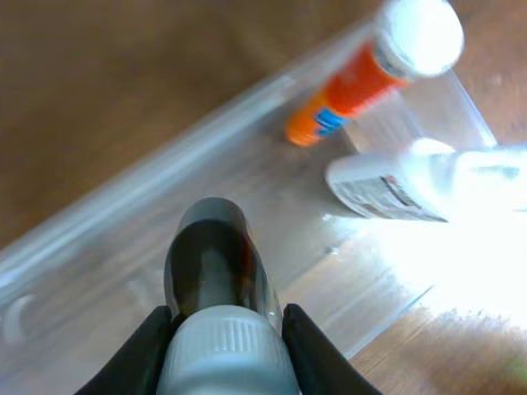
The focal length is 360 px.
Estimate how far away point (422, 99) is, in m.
0.30
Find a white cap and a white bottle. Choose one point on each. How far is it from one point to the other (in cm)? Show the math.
White cap: pixel (226, 358), depth ≈ 6.6 cm
White bottle: pixel (426, 182), depth ≈ 18.6 cm
Offset in the image plane ≈ 11.0 cm
Depth offset = 18.6 - 6.6 = 12.0 cm
Straight-line distance = √(offset in the image plane² + depth offset²) = √(11.0² + 12.0²) = 16.3 cm
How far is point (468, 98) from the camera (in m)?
0.31
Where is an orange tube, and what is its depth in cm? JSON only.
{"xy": [360, 82], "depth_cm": 17.8}
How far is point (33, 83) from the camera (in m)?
0.26
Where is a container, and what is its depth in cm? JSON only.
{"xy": [412, 51], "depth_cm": 14.5}
